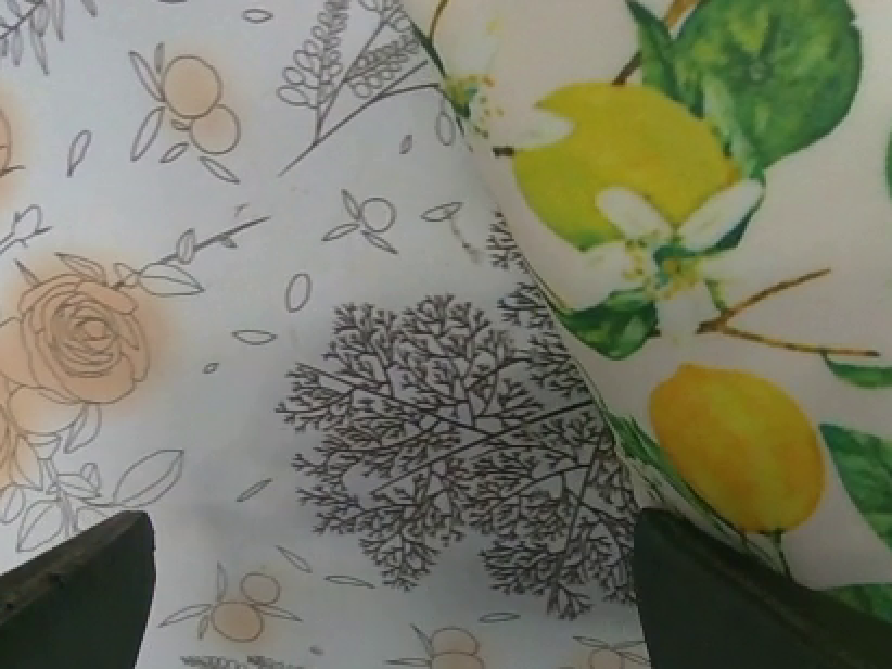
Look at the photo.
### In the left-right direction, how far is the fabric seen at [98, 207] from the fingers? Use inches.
Left: 2.0 in

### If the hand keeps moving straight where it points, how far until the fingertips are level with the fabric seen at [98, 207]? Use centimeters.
4.4 cm

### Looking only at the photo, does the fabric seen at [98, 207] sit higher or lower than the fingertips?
Higher

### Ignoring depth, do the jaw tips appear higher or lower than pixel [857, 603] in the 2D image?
Higher

